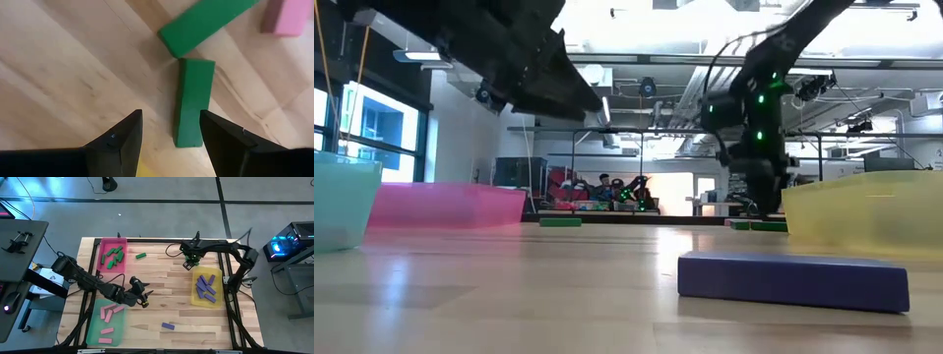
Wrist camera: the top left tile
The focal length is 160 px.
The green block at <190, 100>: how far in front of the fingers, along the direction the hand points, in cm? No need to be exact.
3
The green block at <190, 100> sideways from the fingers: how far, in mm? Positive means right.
+15
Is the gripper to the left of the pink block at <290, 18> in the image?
yep
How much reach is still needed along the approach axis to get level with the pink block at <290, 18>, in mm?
52
